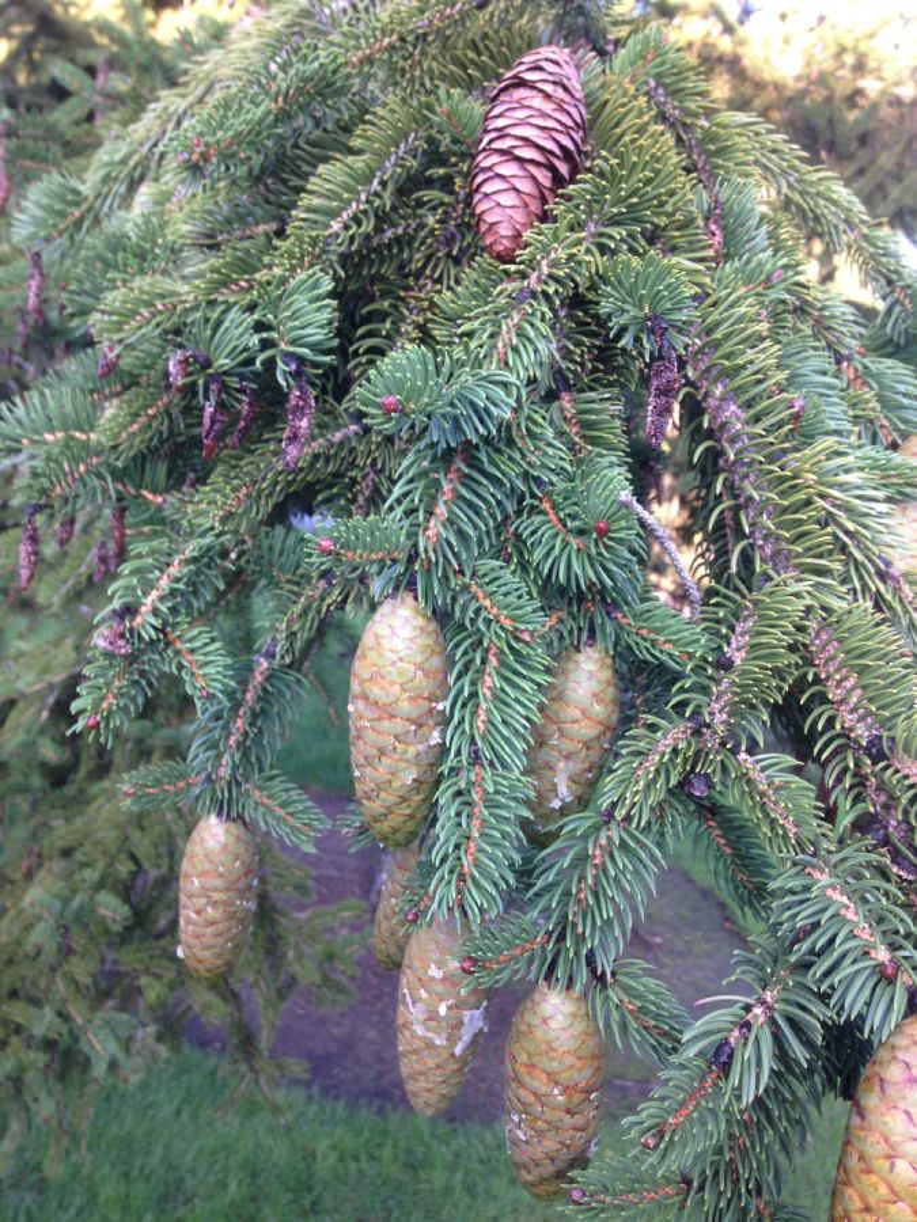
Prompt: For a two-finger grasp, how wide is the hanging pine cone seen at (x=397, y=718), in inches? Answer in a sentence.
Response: It's about 1.3 in across.

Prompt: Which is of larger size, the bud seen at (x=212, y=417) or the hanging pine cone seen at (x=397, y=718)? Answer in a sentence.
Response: That would be the hanging pine cone.

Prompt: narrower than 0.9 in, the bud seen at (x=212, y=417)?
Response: Yep.

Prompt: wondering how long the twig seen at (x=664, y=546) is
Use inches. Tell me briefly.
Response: Approximately 2.0 in.

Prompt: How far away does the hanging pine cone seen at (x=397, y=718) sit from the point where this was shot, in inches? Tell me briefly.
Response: 18.0 in.

